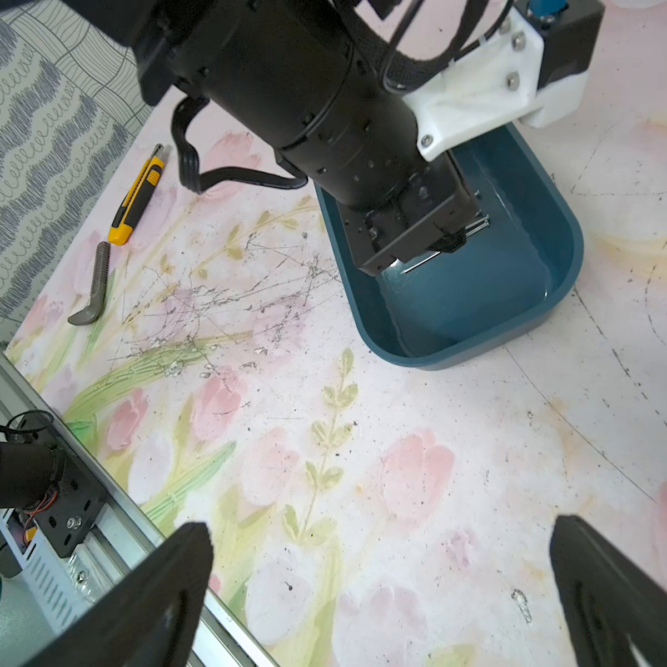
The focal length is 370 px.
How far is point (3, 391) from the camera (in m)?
0.535
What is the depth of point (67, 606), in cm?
37.1
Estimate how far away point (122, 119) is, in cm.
64.8
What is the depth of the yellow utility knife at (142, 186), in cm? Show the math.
Physical size ≈ 15.7 cm
Edge pixels: (113, 244), (163, 147)
Apparent size = √((163 - 113)² + (244 - 147)²) = 109 px
Distance = focal length × physical size / apparent size = 370 × 15.7 / 109 = 53.3 cm
